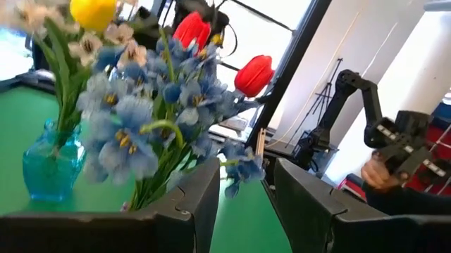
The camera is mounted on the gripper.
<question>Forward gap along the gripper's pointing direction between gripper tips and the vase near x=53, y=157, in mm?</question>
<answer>About 186 mm along the axis.</answer>
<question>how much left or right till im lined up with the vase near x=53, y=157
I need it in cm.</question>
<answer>Looks like 25.4 cm to the left.</answer>
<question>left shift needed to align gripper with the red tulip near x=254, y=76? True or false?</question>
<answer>False</answer>
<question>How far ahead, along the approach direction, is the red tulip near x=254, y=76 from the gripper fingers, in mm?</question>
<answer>121 mm more.</answer>
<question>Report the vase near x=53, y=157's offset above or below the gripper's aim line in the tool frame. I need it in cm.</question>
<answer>The gripper should go 9.0 cm down.</answer>
